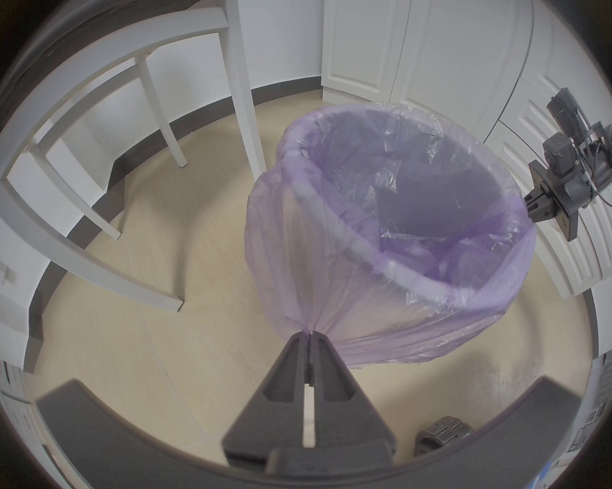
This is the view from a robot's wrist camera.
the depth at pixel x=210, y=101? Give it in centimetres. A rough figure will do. 59 centimetres.
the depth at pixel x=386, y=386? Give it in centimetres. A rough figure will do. 22 centimetres.
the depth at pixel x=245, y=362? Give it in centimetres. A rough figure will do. 24 centimetres.
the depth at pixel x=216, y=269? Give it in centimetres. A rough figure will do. 32 centimetres.
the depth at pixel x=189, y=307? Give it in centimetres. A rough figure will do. 28 centimetres.
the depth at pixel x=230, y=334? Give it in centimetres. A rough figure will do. 26 centimetres.
